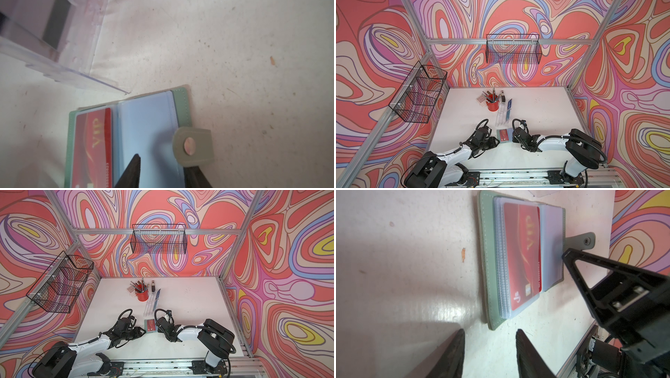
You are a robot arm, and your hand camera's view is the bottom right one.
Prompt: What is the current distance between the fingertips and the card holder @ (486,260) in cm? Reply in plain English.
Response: Straight-line range from the fingertips to the card holder @ (486,260): 5.5 cm.

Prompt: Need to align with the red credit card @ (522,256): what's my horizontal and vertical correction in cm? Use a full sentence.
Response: The alignment correction needed for the red credit card @ (522,256) in the gripper's frame is 3.2 cm right and 4.1 cm up.

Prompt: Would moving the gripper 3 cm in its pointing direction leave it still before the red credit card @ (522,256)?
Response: Yep

